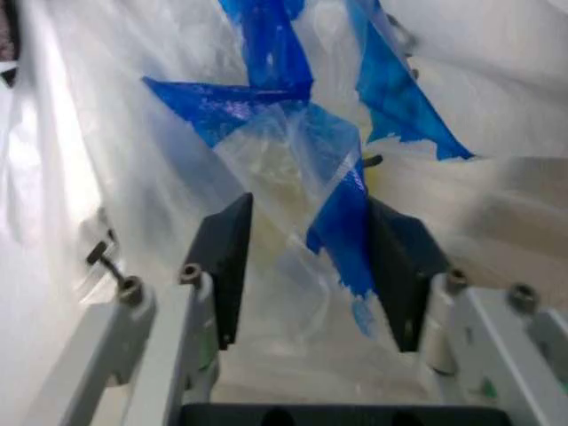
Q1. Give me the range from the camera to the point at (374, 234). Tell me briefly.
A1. Seen from the camera, the point at (374, 234) lies at a depth of 12.6 cm.

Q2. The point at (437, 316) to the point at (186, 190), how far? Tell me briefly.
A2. The Euclidean distance from the point at (437, 316) to the point at (186, 190) measures 16.2 cm.

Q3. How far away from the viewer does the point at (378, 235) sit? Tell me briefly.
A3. Looking through the camera, the point at (378, 235) is about 12.0 cm away.

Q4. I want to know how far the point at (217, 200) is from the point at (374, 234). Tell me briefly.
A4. Going straight from the point at (217, 200) to the point at (374, 234) covers 11.5 cm.

